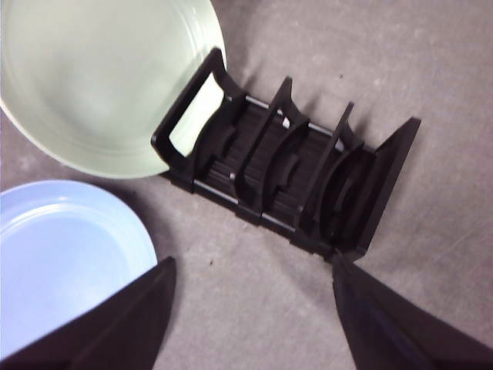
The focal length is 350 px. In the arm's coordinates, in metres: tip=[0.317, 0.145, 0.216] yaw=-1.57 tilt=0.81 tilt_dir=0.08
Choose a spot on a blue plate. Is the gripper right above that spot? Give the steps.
Blue plate: at (66, 253)
Where the gripper would land: (268, 313)
Offset right in the image ≈ -0.179 m
Offset up in the image ≈ 0.048 m
Image right, in the arm's axes = (cos(yaw), sin(yaw)) = (cos(-1.57), sin(-1.57)) = (0.001, -1.000)
Image up, in the arm's axes = (-sin(yaw), cos(yaw)) = (1.000, 0.001)
Move = offset right * image right + offset up * image up = -0.179 * (0.001, -1.000) + 0.048 * (1.000, 0.001) = (0.048, 0.179) m
Target = tip + move = (0.317, 0.145) + (0.048, 0.179) = (0.365, 0.324) m
Distance to move = sqrt(0.048^2 + 0.179^2) = 0.185 m
Lined up (within 0.02 m)? 0.185 >= 0.02, so no
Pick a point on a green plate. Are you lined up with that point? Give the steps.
Green plate: at (101, 78)
Where the gripper would land: (268, 313)
Offset right in the image ≈ -0.132 m
Offset up in the image ≈ 0.172 m
Image right, in the arm's axes = (cos(yaw), sin(yaw)) = (cos(-1.57), sin(-1.57)) = (0.001, -1.000)
Image up, in the arm's axes = (-sin(yaw), cos(yaw)) = (1.000, 0.001)
Move = offset right * image right + offset up * image up = -0.132 * (0.001, -1.000) + 0.172 * (1.000, 0.001) = (0.172, 0.132) m
Target = tip + move = (0.317, 0.145) + (0.172, 0.132) = (0.489, 0.277) m
Distance to move = sqrt(0.172^2 + 0.132^2) = 0.217 m
Lined up (within 0.02 m)? 0.217 >= 0.02, so no
